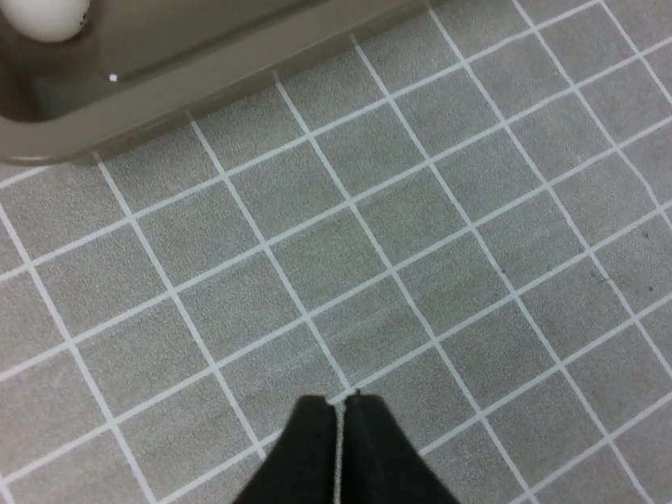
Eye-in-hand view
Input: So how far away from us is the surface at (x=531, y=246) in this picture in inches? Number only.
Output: 14.2
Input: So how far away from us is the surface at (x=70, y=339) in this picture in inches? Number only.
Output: 12.0
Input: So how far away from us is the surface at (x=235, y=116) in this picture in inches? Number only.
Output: 13.8
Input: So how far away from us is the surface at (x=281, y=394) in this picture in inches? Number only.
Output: 12.4
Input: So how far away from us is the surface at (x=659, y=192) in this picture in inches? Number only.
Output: 15.1
